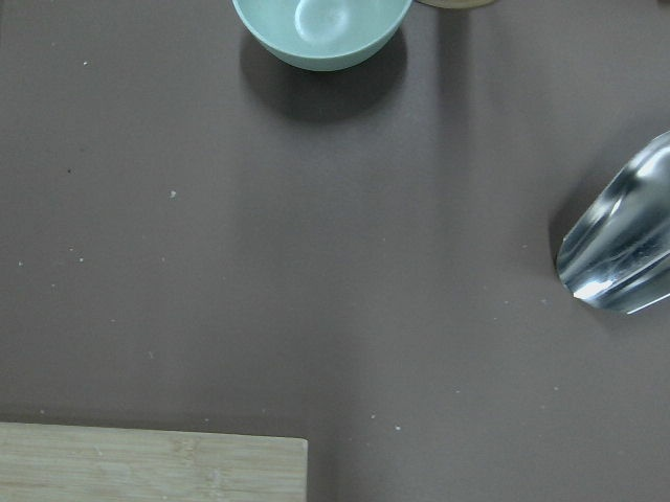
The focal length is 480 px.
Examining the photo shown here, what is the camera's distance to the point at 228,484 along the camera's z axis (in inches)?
13.36

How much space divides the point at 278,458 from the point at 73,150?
0.960 ft

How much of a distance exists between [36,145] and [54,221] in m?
0.067

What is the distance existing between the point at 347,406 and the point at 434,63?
276 mm

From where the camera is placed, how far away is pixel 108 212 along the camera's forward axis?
387 millimetres

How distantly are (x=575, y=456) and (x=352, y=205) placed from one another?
0.797ft

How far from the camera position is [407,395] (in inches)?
13.99

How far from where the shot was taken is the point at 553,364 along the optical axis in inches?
13.89

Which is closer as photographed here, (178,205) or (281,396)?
(281,396)

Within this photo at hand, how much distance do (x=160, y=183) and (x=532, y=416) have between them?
0.333m

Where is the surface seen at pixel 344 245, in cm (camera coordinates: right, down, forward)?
(0.7, -0.3, 37.3)

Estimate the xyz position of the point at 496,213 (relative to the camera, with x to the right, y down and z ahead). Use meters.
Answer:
(0.122, -0.027, 0.369)

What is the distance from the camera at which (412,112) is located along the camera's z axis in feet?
1.259

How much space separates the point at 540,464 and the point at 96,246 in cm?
37.2

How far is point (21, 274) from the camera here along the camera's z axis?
0.384 m

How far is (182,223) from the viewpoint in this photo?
382mm

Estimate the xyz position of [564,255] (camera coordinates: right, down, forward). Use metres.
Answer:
(0.165, 0.005, 0.350)

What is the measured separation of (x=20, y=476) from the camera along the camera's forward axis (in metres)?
0.349

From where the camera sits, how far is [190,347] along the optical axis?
14.53 inches

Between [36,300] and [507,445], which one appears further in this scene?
[36,300]
